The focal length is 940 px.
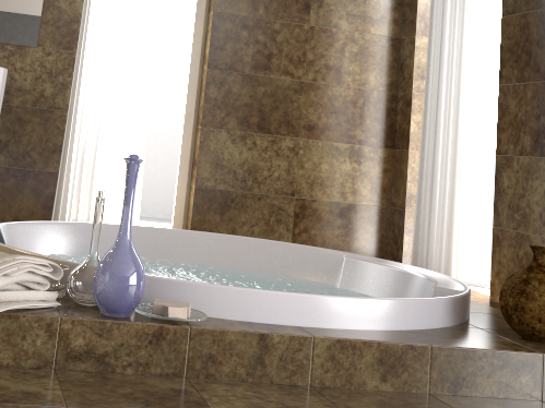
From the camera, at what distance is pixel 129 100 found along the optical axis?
18.5ft

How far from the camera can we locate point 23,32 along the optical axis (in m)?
5.43

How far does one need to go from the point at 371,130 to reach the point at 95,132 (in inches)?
69.2

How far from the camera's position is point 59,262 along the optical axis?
2854 millimetres

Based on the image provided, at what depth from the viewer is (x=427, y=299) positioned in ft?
9.96

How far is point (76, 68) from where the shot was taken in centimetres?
551

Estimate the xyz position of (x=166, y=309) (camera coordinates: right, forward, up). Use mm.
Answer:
(-274, 2550, -261)

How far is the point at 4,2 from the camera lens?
17.7 ft

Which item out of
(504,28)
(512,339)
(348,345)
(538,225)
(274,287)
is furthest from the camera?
(504,28)

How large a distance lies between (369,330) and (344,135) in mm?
3304

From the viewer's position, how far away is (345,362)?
2.70m

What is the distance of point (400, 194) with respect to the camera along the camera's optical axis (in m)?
6.10

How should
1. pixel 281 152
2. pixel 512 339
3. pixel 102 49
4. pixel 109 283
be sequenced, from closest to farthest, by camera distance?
pixel 109 283, pixel 512 339, pixel 102 49, pixel 281 152

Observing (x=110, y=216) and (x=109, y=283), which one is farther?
(x=110, y=216)

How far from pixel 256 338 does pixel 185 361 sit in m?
0.19

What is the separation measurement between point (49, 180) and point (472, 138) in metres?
2.56

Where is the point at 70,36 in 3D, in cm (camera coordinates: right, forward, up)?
(-120, 553, 97)

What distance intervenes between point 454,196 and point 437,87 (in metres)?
0.66

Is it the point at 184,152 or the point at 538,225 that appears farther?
the point at 184,152

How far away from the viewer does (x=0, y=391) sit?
2.20 metres

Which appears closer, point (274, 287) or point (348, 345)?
point (348, 345)

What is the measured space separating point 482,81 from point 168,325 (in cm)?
389

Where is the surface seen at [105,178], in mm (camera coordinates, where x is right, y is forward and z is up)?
(-982, 5656, 141)
